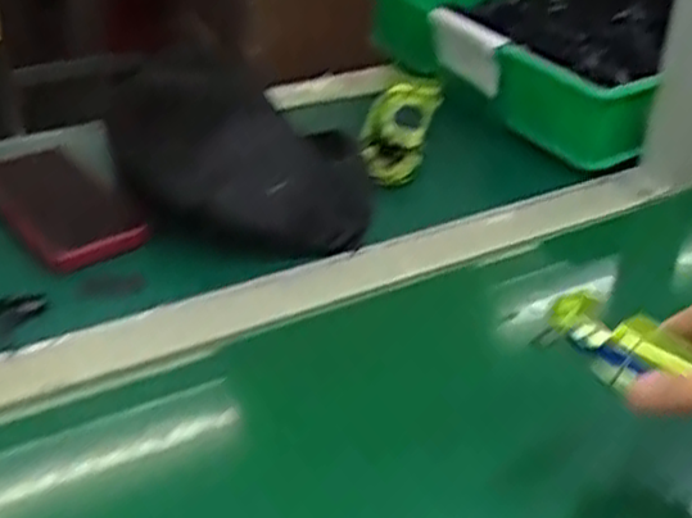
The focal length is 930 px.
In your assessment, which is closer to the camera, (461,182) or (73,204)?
(73,204)

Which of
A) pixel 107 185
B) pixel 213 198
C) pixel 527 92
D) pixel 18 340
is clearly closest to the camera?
pixel 18 340

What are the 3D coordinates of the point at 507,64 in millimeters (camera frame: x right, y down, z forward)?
(152, -183, 874)

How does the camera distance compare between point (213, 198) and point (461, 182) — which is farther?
point (461, 182)

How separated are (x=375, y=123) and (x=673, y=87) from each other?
26.1cm

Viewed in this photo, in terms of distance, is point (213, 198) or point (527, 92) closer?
point (213, 198)

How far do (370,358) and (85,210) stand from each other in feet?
0.833

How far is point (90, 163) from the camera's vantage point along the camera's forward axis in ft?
2.591

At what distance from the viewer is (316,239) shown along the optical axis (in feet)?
2.290

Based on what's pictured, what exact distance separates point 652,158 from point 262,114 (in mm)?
353

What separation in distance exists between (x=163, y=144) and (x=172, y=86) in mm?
46

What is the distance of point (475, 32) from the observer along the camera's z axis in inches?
35.14

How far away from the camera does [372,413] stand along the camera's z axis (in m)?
0.682

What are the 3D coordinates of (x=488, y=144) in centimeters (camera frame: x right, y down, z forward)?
(13.7, -11.1, 89.4)

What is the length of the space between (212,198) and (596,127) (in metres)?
0.369

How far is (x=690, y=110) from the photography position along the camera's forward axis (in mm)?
781

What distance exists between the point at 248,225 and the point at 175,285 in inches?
2.78

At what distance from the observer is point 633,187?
2.680 feet

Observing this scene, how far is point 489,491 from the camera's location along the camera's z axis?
0.643 metres

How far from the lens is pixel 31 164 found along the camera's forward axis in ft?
2.554

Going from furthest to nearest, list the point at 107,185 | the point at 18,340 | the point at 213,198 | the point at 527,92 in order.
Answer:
the point at 527,92, the point at 107,185, the point at 213,198, the point at 18,340

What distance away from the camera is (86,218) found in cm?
72.4

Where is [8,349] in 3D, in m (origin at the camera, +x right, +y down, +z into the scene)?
(-0.224, 0.060, 0.624)
